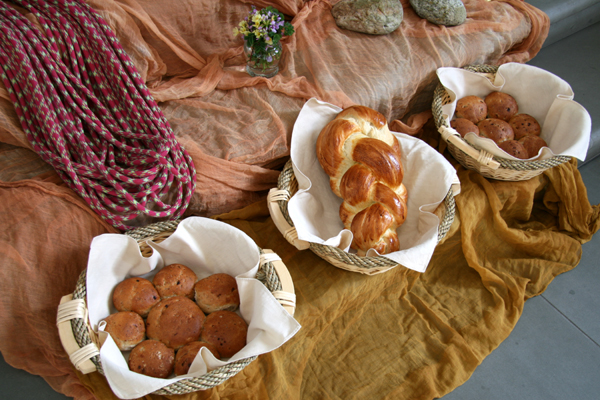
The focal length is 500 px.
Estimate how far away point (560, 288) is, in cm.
123.1
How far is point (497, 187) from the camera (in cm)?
123.5
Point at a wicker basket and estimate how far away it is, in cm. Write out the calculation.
Location: (89, 341)
Opposite edges: (59, 333), (293, 291)
Apparent size = sqrt((293 - 59)^2 + (333 - 291)^2) = 238 px
True size ≈ 38.6 cm
Depth = focal length * true size / apparent size = 500 * 38.6 / 238 = 81.1 cm
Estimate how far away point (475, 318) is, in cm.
111.4
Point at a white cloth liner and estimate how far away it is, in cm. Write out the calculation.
Location: (326, 204)
Opposite edges: (292, 162), (438, 218)
Apparent size = sqrt((438 - 292)^2 + (218 - 162)^2) = 156 px
True size ≈ 33.9 cm
Depth = focal length * true size / apparent size = 500 * 33.9 / 156 = 108.7 cm
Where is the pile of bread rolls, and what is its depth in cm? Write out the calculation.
Location: (176, 320)
Opposite edges: (104, 329), (235, 312)
Apparent size = sqrt((235 - 104)^2 + (329 - 312)^2) = 132 px
True size ≈ 23.1 cm
Depth = focal length * true size / apparent size = 500 * 23.1 / 132 = 87.5 cm
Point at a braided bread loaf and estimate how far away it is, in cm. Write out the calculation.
Location: (365, 176)
Opposite edges: (349, 108), (383, 252)
Apparent size = sqrt((383 - 349)^2 + (252 - 108)^2) = 148 px
True size ≈ 30.3 cm
Depth = focal length * true size / apparent size = 500 * 30.3 / 148 = 102.4 cm
